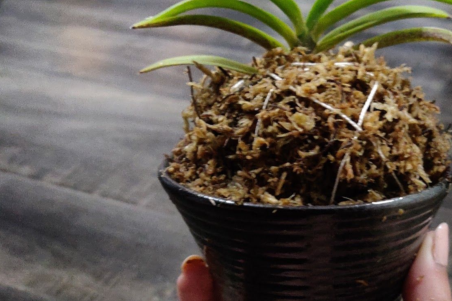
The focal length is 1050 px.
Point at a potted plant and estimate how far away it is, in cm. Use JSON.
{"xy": [309, 166], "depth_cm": 32.2}
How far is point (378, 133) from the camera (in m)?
0.322
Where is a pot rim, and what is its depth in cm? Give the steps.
Position in the image: (317, 210)
Opposite edges: (159, 180), (444, 192)
Size in pixels = √((444 - 159)² + (192 - 180)²) = 285 px
True size ≈ 8.9 cm
Distance from the camera = focal length × true size / size in pixels = 1050 × 8.9 / 285 = 32.8 cm
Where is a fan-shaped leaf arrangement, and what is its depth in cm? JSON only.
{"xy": [299, 28], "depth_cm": 35.7}
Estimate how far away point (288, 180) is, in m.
0.325
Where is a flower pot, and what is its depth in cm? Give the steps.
Position in the image: (309, 275)
Opposite edges: (210, 268), (402, 282)
Size in pixels = √((402 - 210)² + (282 - 268)²) = 193 px
True size ≈ 6.4 cm
Distance from the camera = focal length × true size / size in pixels = 1050 × 6.4 / 193 = 34.8 cm
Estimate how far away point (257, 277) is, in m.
0.345
